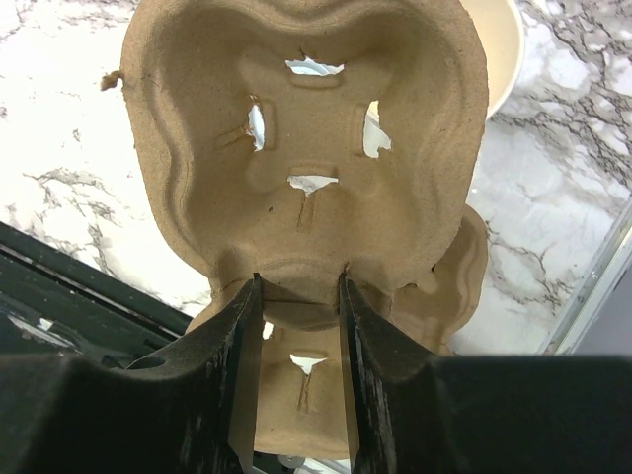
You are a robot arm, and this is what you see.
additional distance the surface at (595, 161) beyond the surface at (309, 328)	15 cm.
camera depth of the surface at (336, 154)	16 cm.
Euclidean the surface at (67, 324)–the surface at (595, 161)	54 cm.
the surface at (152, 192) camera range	13 cm.
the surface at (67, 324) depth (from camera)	42 cm.
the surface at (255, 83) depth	14 cm.
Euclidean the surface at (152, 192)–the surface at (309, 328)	8 cm.
